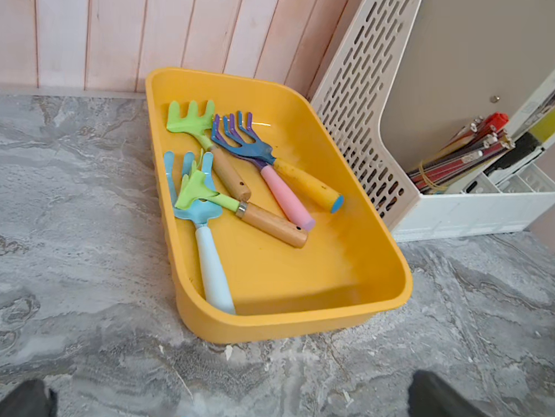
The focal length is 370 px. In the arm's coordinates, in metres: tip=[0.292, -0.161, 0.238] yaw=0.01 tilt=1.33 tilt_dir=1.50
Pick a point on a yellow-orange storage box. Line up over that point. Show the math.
Yellow-orange storage box: at (280, 328)
Going straight down, the gripper lands: below the image
Gap right in the image ≈ 0.097 m
Gap up in the image ≈ 0.119 m
Image right, in the arm's axes = (cos(yaw), sin(yaw)) = (cos(0.01), sin(0.01)) = (1.000, 0.010)
Image up, in the arm's axes = (-sin(yaw), cos(yaw)) = (-0.010, 1.000)
Move = gap right × image right + gap up × image up = 0.097 × (1.000, 0.010) + 0.119 × (-0.010, 1.000) = (0.096, 0.120) m
Goal = tip + move = (0.292, -0.161) + (0.096, 0.120) = (0.388, -0.041) m
Length of the move = √(0.096² + 0.120²) = 0.154 m
Lined up already (within 0.02 m)? 0.154 ≥ 0.02, so no
